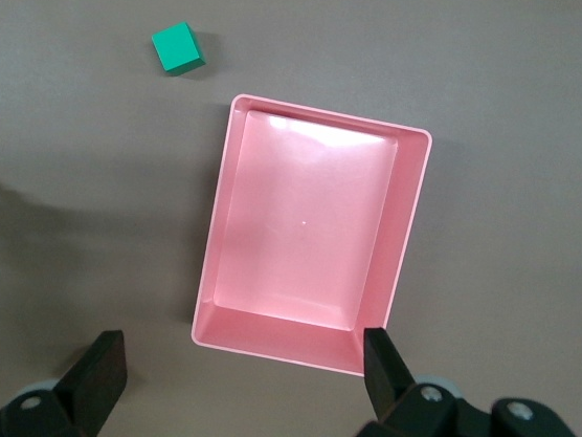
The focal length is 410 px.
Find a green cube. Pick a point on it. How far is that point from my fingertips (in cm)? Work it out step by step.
Where the fingertips would meet: pixel (244, 334), depth ≈ 16.4 cm
Green cube: pixel (179, 51), depth ≈ 51.7 cm
Ahead = object depth − fingertip depth = 51.7 − 16.4 = 35.3 cm
Right of the fingertips ≈ -10.7 cm
Down from the fingertips ≈ -23.3 cm
Straight-line distance = √(ahead² + right² + down²) = √(35.3² + (-10.7)² + (-23.3)²) = 43.6 cm
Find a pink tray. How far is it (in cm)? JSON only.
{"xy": [318, 186], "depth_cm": 58.5}
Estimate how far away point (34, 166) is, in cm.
59.1
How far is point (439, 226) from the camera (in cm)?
58.9
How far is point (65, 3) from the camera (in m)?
0.559
